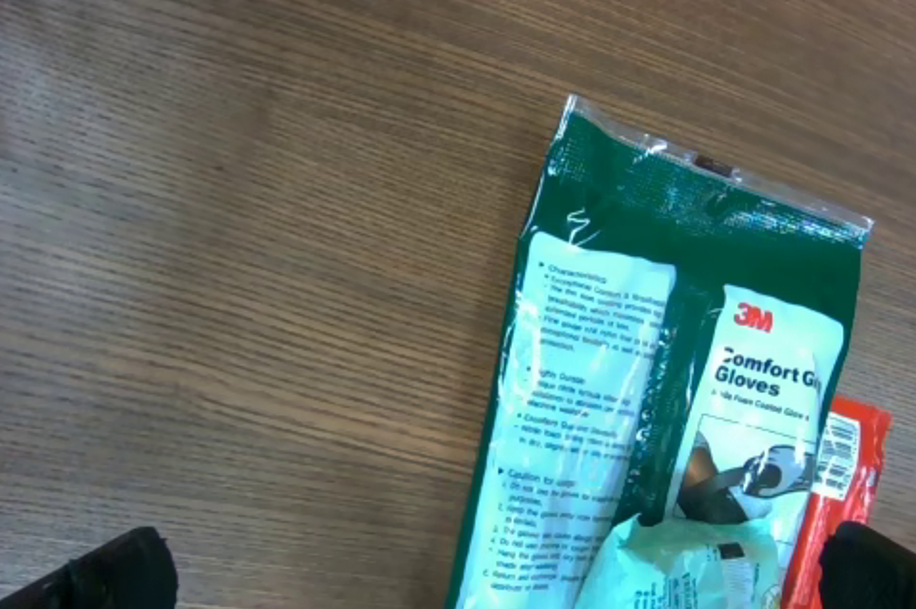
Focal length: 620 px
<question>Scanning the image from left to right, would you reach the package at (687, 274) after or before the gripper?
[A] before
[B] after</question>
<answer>[B]</answer>
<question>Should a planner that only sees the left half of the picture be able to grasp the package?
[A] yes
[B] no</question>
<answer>[B]</answer>
